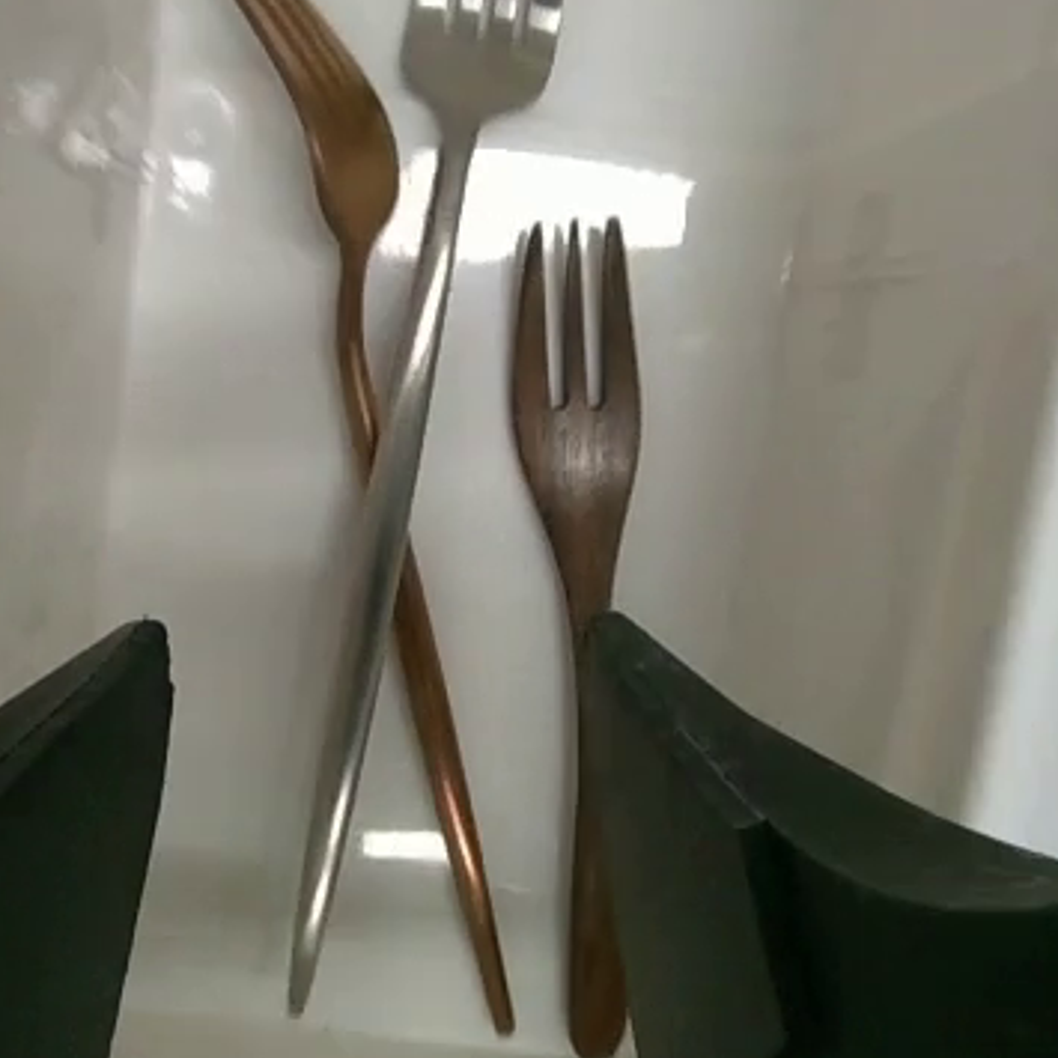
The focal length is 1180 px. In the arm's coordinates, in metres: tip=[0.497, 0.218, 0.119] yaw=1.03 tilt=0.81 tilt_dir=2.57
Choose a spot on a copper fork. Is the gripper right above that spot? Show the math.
Copper fork: pixel (347, 245)
Spot straight below the gripper: (378, 570)
Gap right in the picture ~ -0.005 m
Gap up in the picture ~ 0.059 m
Picture right, in the arm's axes = (cos(yaw), sin(yaw)) = (cos(1.03), sin(1.03)) = (0.515, 0.857)
Picture up, in the arm's axes = (-sin(yaw), cos(yaw)) = (-0.857, 0.515)
Move = gap right * picture right + gap up * picture up = -0.005 * (0.515, 0.857) + 0.059 * (-0.857, 0.515) = (-0.053, 0.026) m
New position = tip + move = (0.497, 0.218) + (-0.053, 0.026) = (0.444, 0.244) m
Distance to move = sqrt((-0.053)**2 + 0.026**2) = 0.059 m
Lined up (within 0.02 m)? 0.059 >= 0.02, so no
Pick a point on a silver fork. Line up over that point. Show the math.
Silver fork: pixel (472, 37)
Spot straight below the gripper: (378, 570)
Gap right in the picture ~ 0.017 m
Gap up in the picture ~ 0.096 m
Picture right, in the arm's axes = (cos(yaw), sin(yaw)) = (cos(1.03), sin(1.03)) = (0.515, 0.857)
Picture up, in the arm's axes = (-sin(yaw), cos(yaw)) = (-0.857, 0.515)
Move = gap right * picture right + gap up * picture up = 0.017 * (0.515, 0.857) + 0.096 * (-0.857, 0.515) = (-0.074, 0.064) m
New position = tip + move = (0.497, 0.218) + (-0.074, 0.064) = (0.423, 0.282) m
Distance to move = sqrt((-0.074)**2 + 0.064**2) = 0.098 m
Lined up before the move (within 0.02 m)? 0.098 >= 0.02, so no
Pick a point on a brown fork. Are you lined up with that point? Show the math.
Brown fork: pixel (579, 439)
Spot straight below the gripper: (378, 570)
Gap right in the picture ~ 0.037 m
Gap up in the picture ~ 0.024 m
Picture right, in the arm's axes = (cos(yaw), sin(yaw)) = (cos(1.03), sin(1.03)) = (0.515, 0.857)
Picture up, in the arm's axes = (-sin(yaw), cos(yaw)) = (-0.857, 0.515)
Move = gap right * picture right + gap up * picture up = 0.037 * (0.515, 0.857) + 0.024 * (-0.857, 0.515) = (-0.002, 0.044) m
New position = tip + move = (0.497, 0.218) + (-0.002, 0.044) = (0.495, 0.262) m
Distance to move = sqrt((-0.002)**2 + 0.044**2) = 0.044 m
Lined up (within 0.02 m)? 0.044 >= 0.02, so no
